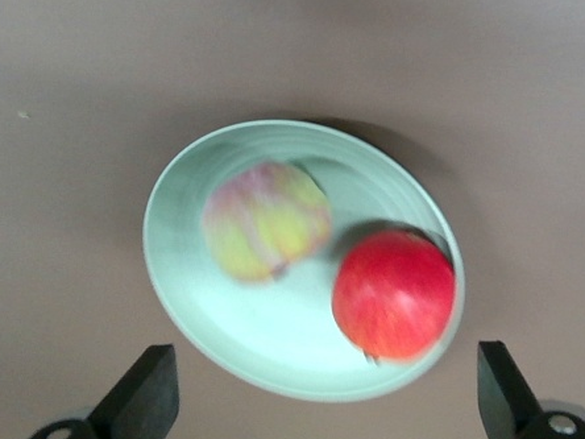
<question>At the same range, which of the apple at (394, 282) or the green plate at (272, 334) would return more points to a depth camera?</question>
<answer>the green plate</answer>
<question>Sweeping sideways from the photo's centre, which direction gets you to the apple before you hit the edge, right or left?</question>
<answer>right</answer>
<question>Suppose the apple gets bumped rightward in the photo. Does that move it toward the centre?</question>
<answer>no</answer>
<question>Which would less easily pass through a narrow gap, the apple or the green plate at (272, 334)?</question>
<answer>the green plate</answer>
